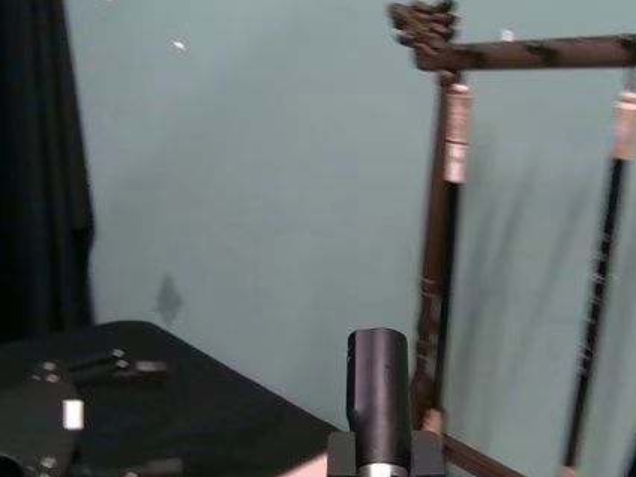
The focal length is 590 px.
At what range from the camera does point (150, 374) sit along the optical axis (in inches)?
15.14

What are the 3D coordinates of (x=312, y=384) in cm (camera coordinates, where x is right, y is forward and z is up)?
(-0.5, 60.4, -15.1)

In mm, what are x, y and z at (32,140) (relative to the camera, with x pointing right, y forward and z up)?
(-407, 874, 140)

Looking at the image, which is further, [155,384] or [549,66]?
[155,384]

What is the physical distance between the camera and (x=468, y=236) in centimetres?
44.9

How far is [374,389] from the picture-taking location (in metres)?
0.17

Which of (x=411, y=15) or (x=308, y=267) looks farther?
(x=308, y=267)

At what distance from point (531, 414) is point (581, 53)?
0.27 meters

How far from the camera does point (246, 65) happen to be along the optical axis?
2.039 feet

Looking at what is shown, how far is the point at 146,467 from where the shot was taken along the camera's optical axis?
325mm

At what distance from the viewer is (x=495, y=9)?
41.6 centimetres

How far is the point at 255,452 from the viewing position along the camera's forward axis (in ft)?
1.73

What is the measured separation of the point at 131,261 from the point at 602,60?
721 mm

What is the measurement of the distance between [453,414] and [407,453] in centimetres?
34.6

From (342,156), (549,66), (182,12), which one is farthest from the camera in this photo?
(182,12)

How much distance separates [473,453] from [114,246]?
2.233 feet

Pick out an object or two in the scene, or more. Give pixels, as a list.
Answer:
- black water-based marker [378,384]

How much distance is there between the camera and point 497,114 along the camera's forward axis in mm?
420
